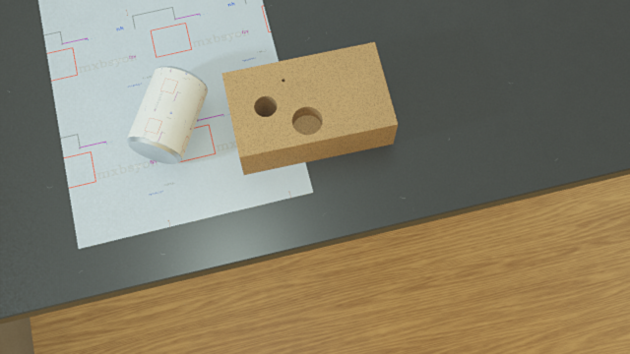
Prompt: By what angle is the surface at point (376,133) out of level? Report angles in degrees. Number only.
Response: 89

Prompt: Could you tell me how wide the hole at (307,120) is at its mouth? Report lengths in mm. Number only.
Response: 39

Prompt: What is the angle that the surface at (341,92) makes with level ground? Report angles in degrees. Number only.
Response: 0

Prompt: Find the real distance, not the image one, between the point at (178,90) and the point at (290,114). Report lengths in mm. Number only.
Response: 146

